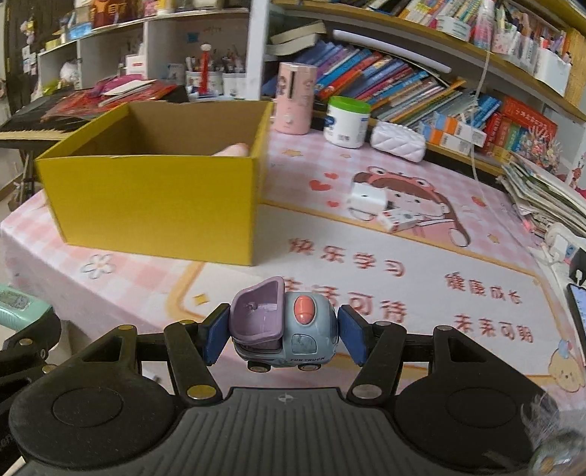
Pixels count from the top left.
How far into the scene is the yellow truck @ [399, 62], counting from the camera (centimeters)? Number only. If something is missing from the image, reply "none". none
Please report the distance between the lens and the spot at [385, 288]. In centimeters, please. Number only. 29
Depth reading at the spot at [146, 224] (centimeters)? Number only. 25
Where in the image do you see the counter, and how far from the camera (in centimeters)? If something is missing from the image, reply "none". [425, 264], 32 cm
